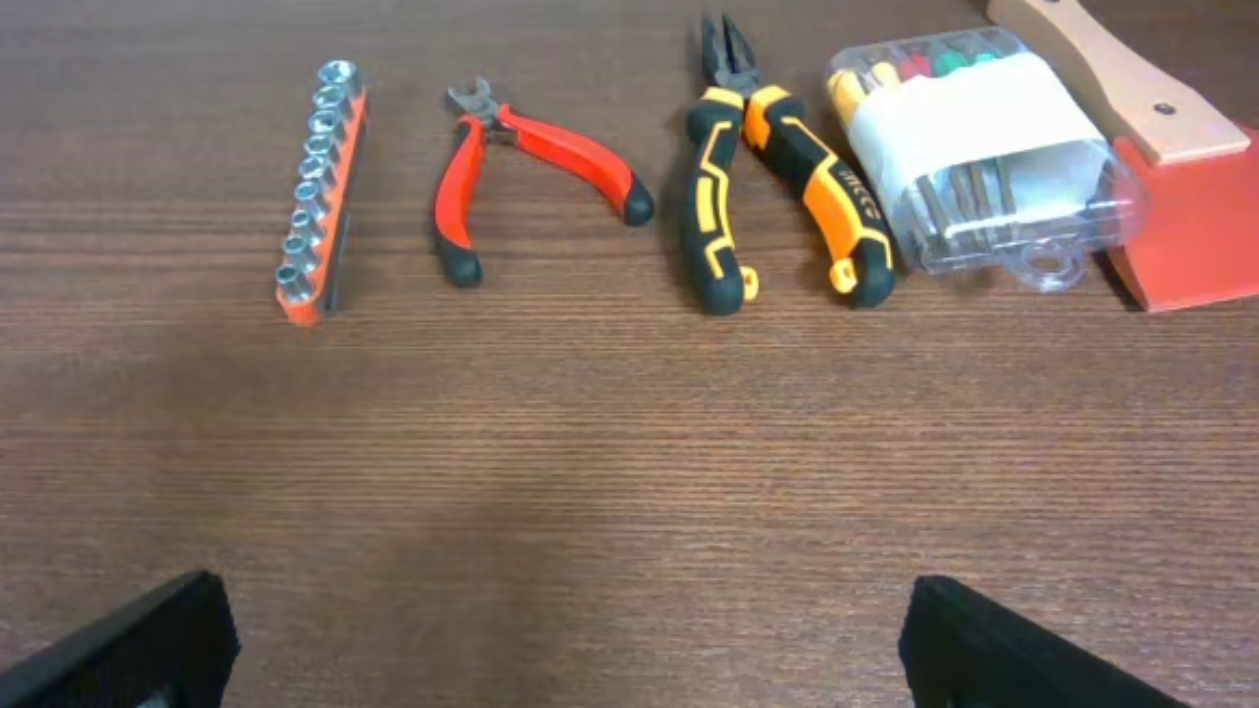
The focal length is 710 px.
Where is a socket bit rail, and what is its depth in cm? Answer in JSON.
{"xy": [323, 191], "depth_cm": 26.3}
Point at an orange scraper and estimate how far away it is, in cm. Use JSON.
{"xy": [1151, 148], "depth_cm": 24.7}
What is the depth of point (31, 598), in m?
0.20
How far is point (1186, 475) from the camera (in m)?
0.20
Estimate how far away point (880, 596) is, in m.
0.19
